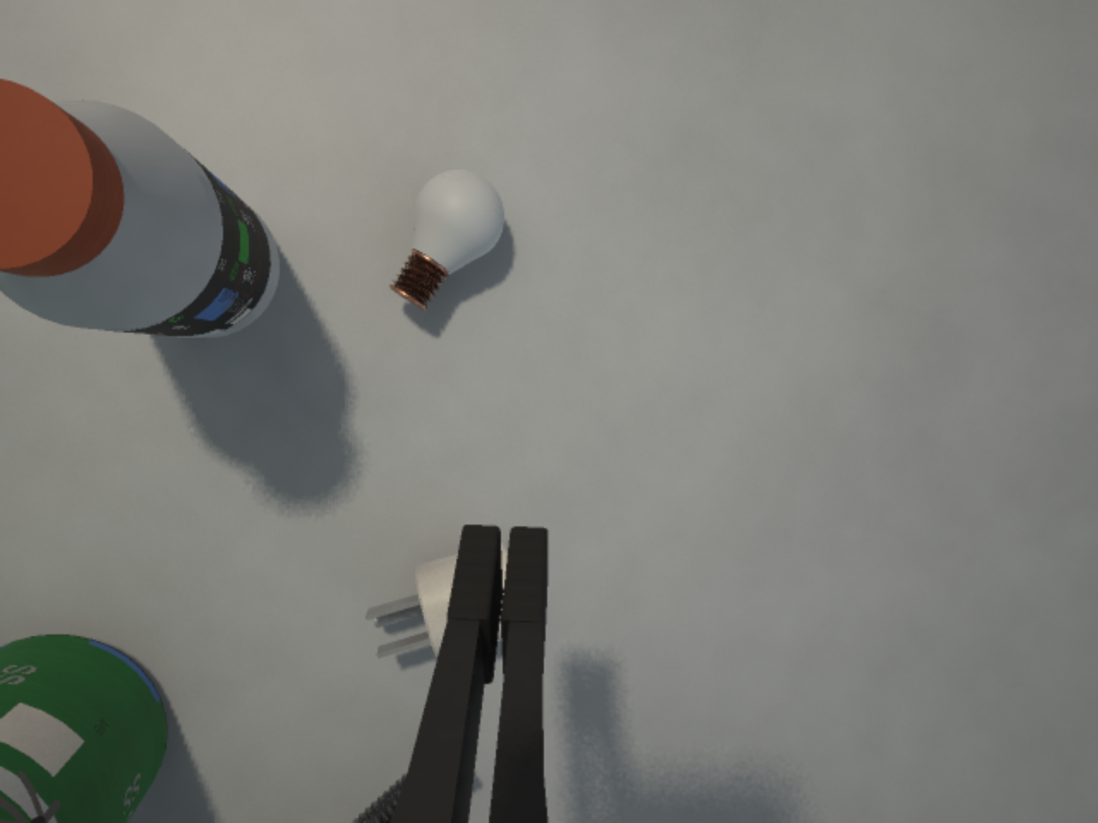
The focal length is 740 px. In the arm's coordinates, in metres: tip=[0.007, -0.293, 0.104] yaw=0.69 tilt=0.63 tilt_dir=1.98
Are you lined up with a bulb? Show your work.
Bulb: at (448, 232)
Where the gripper would land if lowered straight down: (465, 463)
Error right in the picture ≈ -0.008 m
Error up in the picture ≈ 0.073 m
Picture right, in the arm's axes = (cos(yaw), sin(yaw)) = (cos(0.69), sin(0.69)) = (0.771, 0.637)
Picture up, in the arm's axes = (-sin(yaw), cos(yaw)) = (-0.637, 0.771)
Move = error right · picture right + error up · picture up = -0.008 · (0.771, 0.637) + 0.073 · (-0.637, 0.771) = (-0.053, 0.051) m
Target = tip + move = (0.007, -0.293) + (-0.053, 0.051) = (-0.046, -0.242) m
Length of the move = √((-0.053)² + 0.051²) = 0.074 m
Lined up (within 0.02 m)? 0.074 ≥ 0.02, so no
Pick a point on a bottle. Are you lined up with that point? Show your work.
Bottle: at (122, 225)
Where the gripper would land if lowered straight down: (465, 463)
Error right in the picture ≈ -0.070 m
Error up in the picture ≈ 0.058 m
Picture right, in the arm's axes = (cos(yaw), sin(yaw)) = (cos(0.69), sin(0.69)) = (0.771, 0.637)
Picture up, in the arm's axes = (-sin(yaw), cos(yaw)) = (-0.637, 0.771)
Move = error right · picture right + error up · picture up = -0.070 · (0.771, 0.637) + 0.058 · (-0.637, 0.771) = (-0.091, 0.000) m
Target = tip + move = (0.007, -0.293) + (-0.091, 0.000) = (-0.084, -0.293) m
Length of the move = √((-0.091)² + 0.000²) = 0.091 m
Lined up (within 0.02 m)? 0.091 ≥ 0.02, so no
